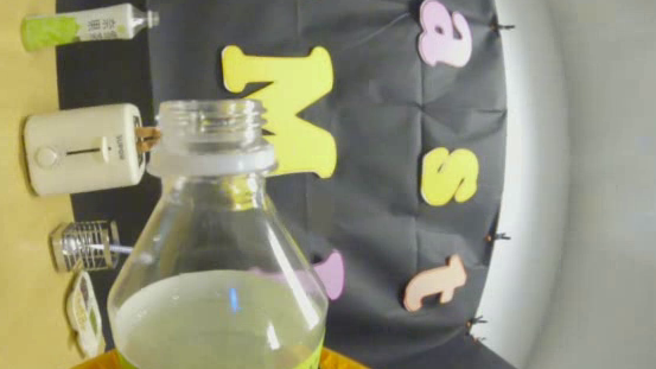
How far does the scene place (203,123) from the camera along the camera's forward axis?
81mm

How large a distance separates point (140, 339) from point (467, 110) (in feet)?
3.955

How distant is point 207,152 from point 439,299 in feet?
4.382

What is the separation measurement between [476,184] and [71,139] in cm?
114.8

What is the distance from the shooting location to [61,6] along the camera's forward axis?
55.1 centimetres

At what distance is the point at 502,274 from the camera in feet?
4.623

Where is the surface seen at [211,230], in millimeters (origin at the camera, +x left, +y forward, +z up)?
(26, 83, -12)

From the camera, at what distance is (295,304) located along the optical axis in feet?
0.287

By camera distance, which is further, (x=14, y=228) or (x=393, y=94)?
(x=393, y=94)

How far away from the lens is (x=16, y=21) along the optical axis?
0.383 meters

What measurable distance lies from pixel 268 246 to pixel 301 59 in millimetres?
839

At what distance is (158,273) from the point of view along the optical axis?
3.12 inches

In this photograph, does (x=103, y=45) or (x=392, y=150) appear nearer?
(x=103, y=45)

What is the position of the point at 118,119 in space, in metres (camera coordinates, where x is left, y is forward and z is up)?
(0.269, 0.439, 0.102)

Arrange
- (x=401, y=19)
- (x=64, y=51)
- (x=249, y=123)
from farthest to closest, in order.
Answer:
(x=401, y=19) → (x=64, y=51) → (x=249, y=123)

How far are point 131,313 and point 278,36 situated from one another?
846 millimetres

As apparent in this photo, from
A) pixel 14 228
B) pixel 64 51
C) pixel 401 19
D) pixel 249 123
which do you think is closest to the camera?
pixel 249 123

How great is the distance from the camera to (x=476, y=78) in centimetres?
113.8

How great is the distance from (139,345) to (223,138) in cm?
6.0

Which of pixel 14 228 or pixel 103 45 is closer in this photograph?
pixel 14 228

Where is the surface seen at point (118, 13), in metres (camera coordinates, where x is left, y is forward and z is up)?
(0.281, 0.434, 0.288)

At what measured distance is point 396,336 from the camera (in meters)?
1.195

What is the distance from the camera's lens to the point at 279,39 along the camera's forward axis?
812 mm
